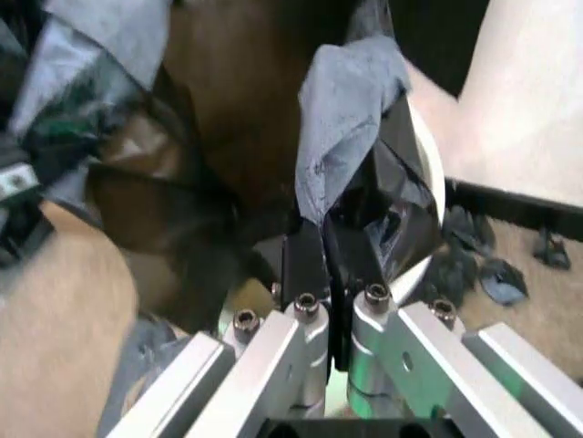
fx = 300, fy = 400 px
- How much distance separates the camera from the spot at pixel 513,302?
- About 0.456 meters from the camera.
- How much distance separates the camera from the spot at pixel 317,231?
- About 0.114 meters from the camera.
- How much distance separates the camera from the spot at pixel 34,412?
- About 0.448 meters from the camera.
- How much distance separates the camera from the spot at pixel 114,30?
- About 0.176 meters from the camera.
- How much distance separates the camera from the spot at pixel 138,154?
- About 0.195 meters from the camera.
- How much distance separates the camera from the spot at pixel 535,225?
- About 0.512 meters from the camera.
